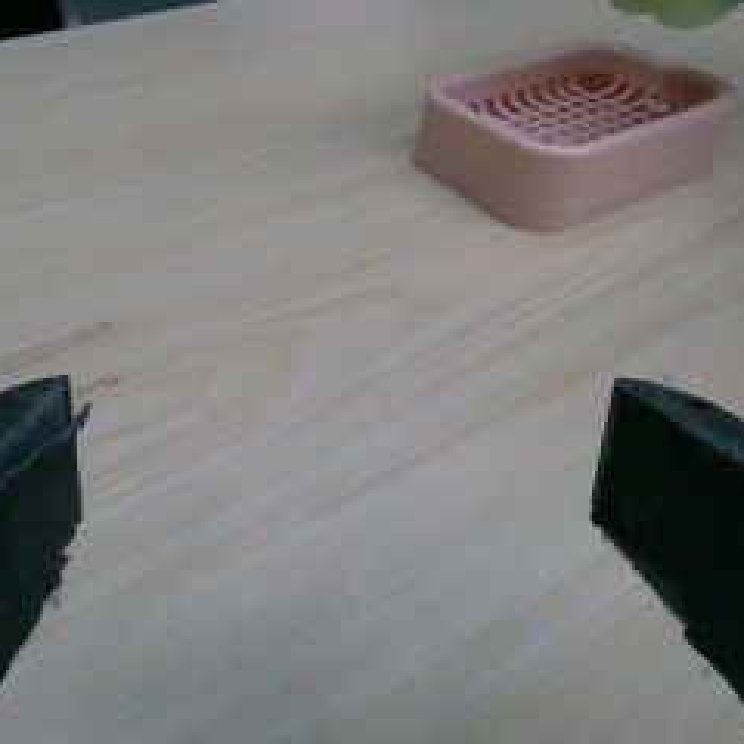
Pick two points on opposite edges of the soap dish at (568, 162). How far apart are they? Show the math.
Real size ≈ 12.9 cm
Edge pixels: (432, 173), (732, 94)
Apparent size = √((732 - 432)² + (173 - 94)²) = 310 px
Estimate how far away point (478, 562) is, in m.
0.169
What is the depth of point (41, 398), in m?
0.086
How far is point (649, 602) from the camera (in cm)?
16.0
